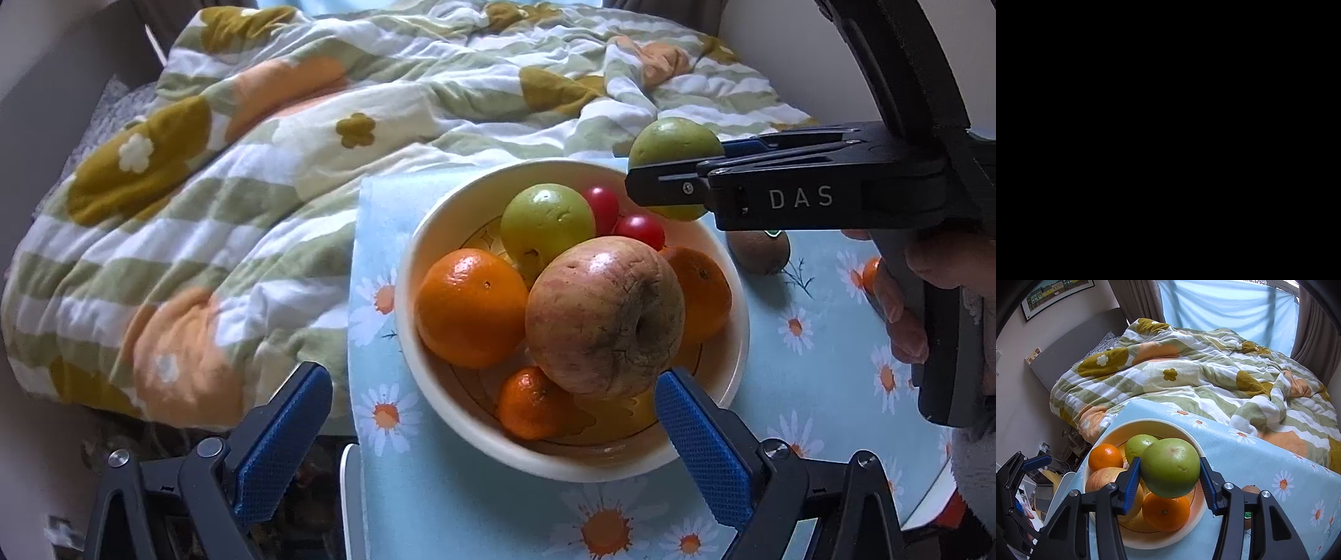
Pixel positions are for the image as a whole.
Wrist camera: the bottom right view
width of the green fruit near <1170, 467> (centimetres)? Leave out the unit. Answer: 4.7
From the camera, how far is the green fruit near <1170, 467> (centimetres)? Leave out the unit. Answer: 8.9
